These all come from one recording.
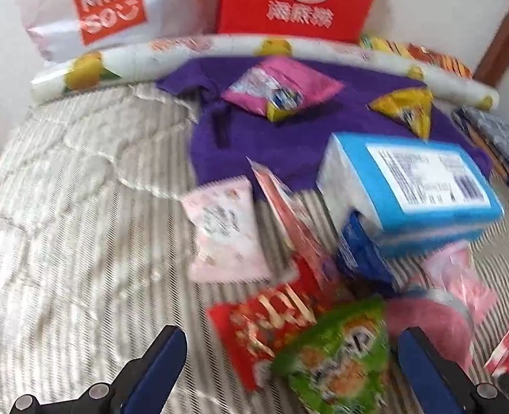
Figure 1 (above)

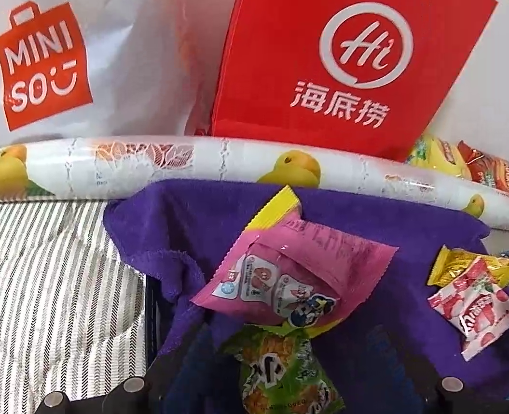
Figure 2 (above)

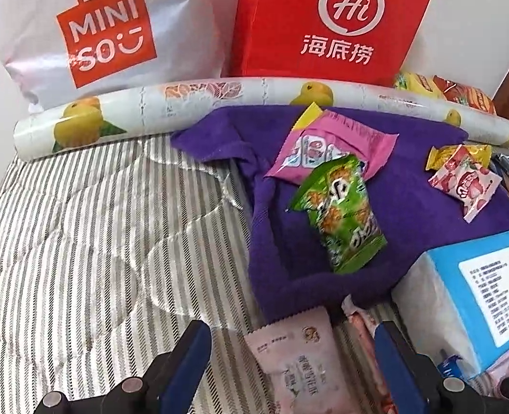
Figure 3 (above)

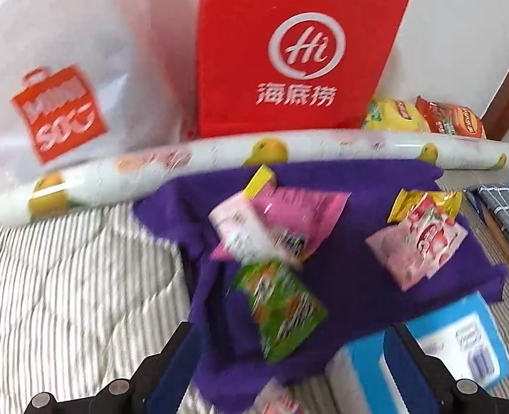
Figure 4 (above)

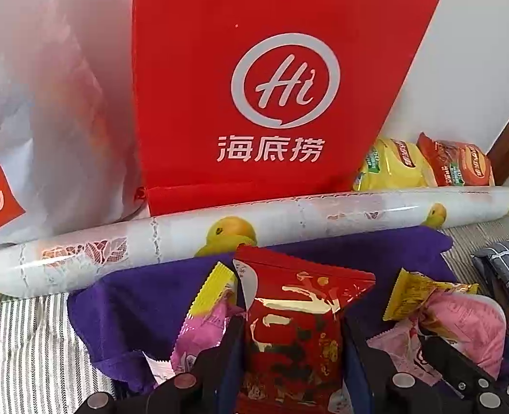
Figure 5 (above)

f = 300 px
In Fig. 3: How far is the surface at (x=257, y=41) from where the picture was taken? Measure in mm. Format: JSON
{"value_mm": 310}
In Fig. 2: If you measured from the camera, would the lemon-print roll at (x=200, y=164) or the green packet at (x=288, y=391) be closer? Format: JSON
{"value": "green packet"}
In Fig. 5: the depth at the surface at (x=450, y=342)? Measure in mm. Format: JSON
{"value_mm": 131}
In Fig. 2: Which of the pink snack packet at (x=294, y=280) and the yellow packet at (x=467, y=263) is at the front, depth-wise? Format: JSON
{"value": "pink snack packet"}
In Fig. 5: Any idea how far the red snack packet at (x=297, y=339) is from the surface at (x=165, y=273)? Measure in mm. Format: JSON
{"value_mm": 154}
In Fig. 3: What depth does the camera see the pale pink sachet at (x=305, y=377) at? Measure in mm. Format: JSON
{"value_mm": 142}
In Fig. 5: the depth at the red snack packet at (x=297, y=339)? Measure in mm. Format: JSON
{"value_mm": 96}
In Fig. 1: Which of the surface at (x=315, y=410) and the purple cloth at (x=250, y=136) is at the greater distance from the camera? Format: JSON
{"value": "purple cloth at (x=250, y=136)"}
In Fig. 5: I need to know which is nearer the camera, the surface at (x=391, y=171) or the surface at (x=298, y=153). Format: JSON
{"value": "surface at (x=298, y=153)"}
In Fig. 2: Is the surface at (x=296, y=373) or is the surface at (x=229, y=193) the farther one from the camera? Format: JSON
{"value": "surface at (x=229, y=193)"}
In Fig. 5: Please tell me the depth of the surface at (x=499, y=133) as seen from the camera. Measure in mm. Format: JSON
{"value_mm": 482}
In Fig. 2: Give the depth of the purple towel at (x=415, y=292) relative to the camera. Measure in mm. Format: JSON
{"value_mm": 229}
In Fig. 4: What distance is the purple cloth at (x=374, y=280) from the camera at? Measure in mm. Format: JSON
{"value_mm": 275}
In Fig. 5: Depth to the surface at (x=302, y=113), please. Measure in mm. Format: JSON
{"value_mm": 235}
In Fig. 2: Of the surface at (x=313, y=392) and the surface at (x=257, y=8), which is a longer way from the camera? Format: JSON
{"value": "surface at (x=257, y=8)"}
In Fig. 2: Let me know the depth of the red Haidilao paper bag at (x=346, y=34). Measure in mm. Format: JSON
{"value_mm": 209}
